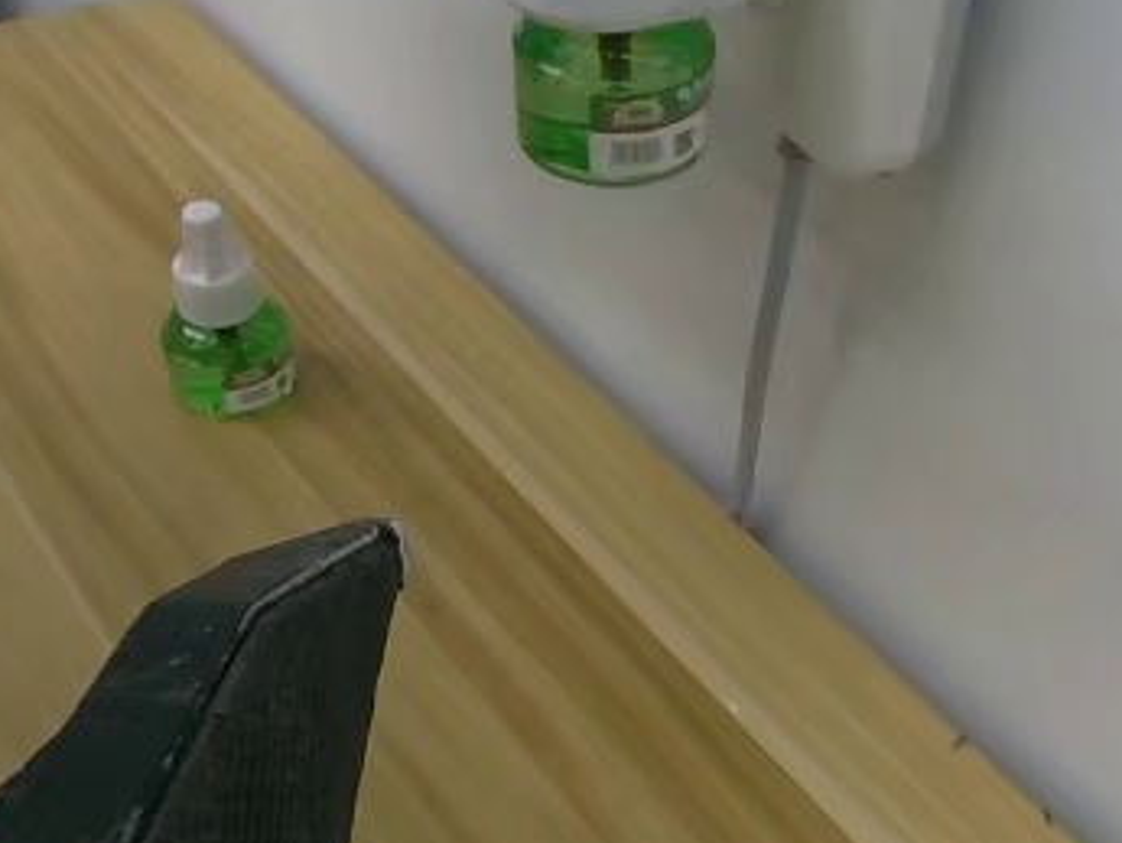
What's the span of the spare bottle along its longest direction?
Best guess, 0.08 m.

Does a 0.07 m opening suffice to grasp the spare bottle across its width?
yes

